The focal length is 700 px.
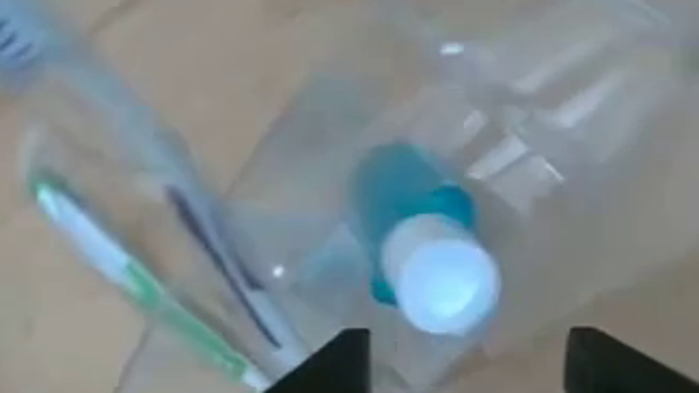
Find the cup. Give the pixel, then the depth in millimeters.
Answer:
[447, 178], 237 millimeters

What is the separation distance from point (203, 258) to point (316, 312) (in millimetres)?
50

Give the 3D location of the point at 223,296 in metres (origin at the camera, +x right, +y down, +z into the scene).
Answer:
(-0.047, 0.038, 0.266)

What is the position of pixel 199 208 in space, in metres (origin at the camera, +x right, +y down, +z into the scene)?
(-0.056, 0.005, 0.271)

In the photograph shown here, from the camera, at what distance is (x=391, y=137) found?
0.802 ft

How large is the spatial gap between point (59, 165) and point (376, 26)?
0.472 feet

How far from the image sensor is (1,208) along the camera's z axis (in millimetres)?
305

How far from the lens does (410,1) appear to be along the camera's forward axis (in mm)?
242

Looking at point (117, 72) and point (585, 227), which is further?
point (117, 72)

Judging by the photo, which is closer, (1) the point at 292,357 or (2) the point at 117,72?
(1) the point at 292,357

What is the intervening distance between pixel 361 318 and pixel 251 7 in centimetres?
12.1

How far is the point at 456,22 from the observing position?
0.777 ft

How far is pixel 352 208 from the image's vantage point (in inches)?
9.80

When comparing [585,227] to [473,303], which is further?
[585,227]

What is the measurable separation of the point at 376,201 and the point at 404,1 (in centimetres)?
7.0

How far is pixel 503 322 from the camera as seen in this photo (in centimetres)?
22.9

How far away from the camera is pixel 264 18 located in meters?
0.26

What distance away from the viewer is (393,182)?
244mm
